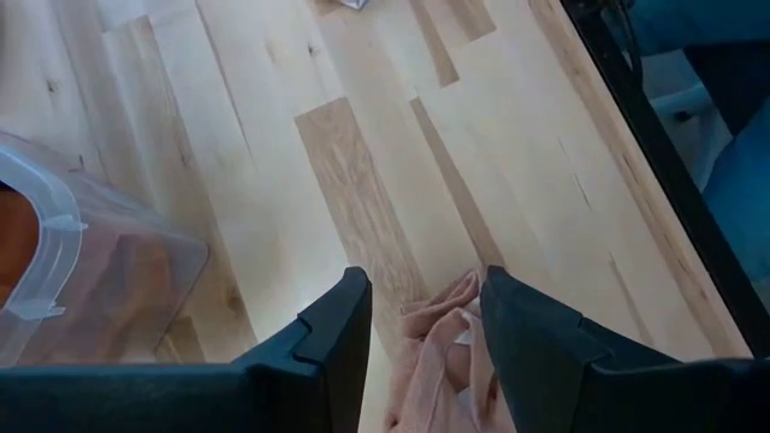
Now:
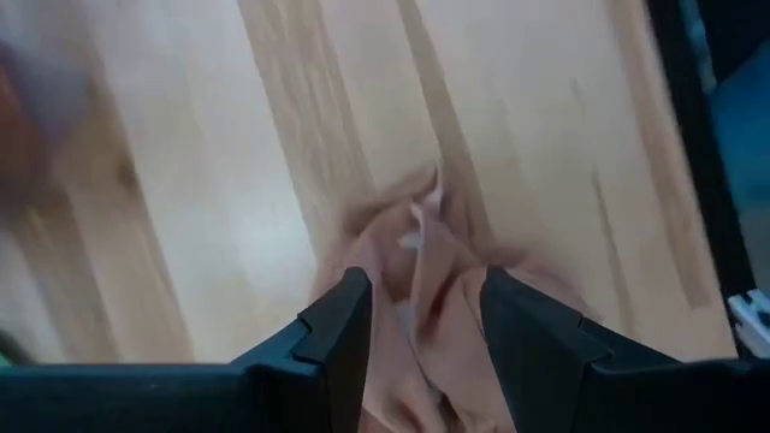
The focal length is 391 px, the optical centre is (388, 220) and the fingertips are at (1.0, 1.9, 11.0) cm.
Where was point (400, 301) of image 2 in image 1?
[461, 390]
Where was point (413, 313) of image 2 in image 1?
[473, 400]
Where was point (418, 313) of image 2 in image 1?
[477, 400]
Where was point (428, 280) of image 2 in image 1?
[482, 371]
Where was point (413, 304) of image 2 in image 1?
[472, 392]
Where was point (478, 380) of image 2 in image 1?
out of view
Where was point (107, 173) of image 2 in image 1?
[220, 302]
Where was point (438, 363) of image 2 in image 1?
out of view
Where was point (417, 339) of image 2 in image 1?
[479, 422]
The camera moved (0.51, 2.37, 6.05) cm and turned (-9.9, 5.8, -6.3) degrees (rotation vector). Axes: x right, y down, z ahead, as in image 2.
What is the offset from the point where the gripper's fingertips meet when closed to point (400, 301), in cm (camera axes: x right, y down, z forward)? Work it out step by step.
In image 1: (461, 390)
Lens distortion: small
Without the rotation = (461, 390) rotated by (9.9, -5.8, 6.3) degrees = (404, 318)
Disparity in y = 318 - 301 = 17 px
Pixels from centre = 318 - 220 = 98 px
Depth = (focal length * move down - pixels from centre * move ahead) / disparity = (391 * 2.37 - 98 * 6.05) / 17 = (926.67 - 592.9) / 17 = 333.77 / 17 = 19.6 cm
Right of the camera = (x - centre x) * depth / focal length = (400 - 388) * 19.6 / 391 = 0.6 cm
Down from the camera = (y - centre y) * depth / focal length = (301 - 220) * 19.6 / 391 = 4.1 cm
Offset = (right, down, depth) - fingertips = (0.6, 4.1, 19.6) - (1.0, 1.9, 11.0) = (-0.4, 2.2, 8.6) cm
Between the fingers? no
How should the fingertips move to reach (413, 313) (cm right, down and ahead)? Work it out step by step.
In image 1: (473, 400)
Lens distortion: small, but the parallax is too slight for a reliable depth
Estimated depth: about 18.9 cm
Right of the camera = (x - centre x) * depth / focal length = (413 - 388) * 18.9 / 391 = 1.2 cm
Down from the camera = (y - centre y) * depth / focal length = (313 - 220) * 18.9 / 391 = 4.5 cm
Offset = (right, down, depth) - fingertips = (1.2, 4.5, 18.9) - (1.0, 1.9, 11.0) = (0.2, 2.6, 7.9) cm
Between the fingers? no
